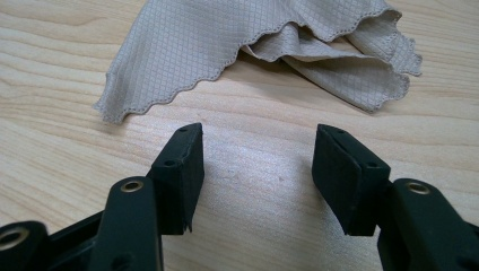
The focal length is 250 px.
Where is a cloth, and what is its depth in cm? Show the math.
Location: (260, 38)
Endpoints: (112, 62), (414, 49)
Size in pixels = sqrt((414 - 112)^2 + (62 - 49)^2) = 302 px
Real size ≈ 17.4 cm
Depth = focal length * real size / size in pixels = 250 * 17.4 / 302 = 14.4 cm
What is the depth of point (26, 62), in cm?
14.0
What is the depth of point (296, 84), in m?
0.132
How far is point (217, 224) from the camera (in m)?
0.096
